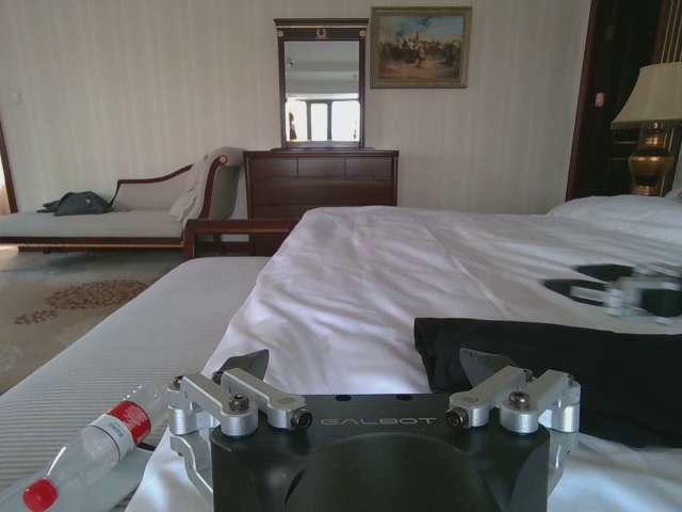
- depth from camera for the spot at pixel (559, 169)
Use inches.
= 144.0
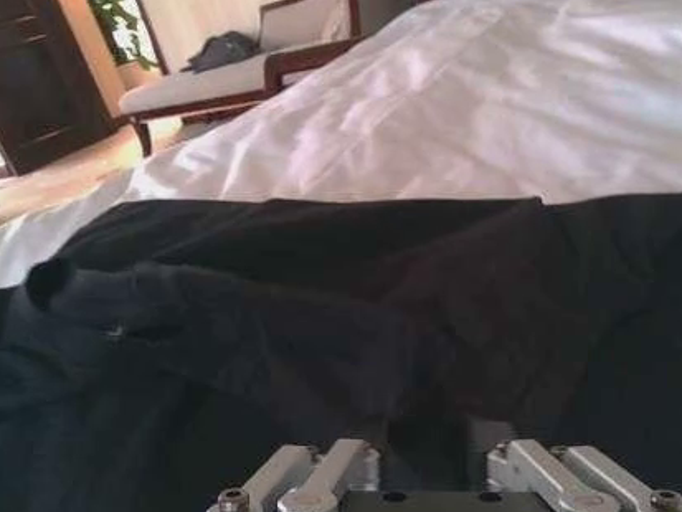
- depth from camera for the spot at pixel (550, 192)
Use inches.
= 18.7
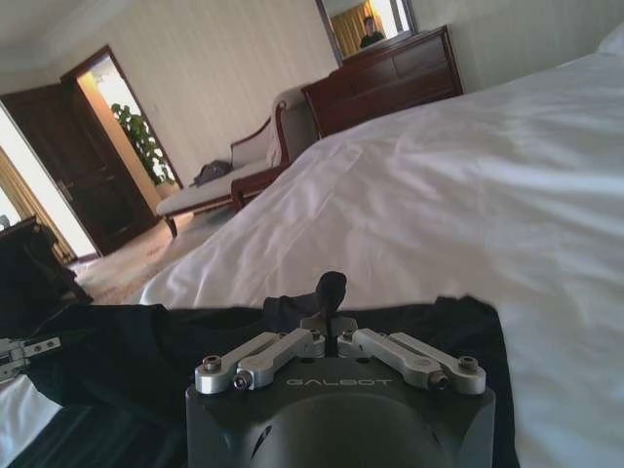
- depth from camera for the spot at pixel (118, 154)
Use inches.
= 194.1
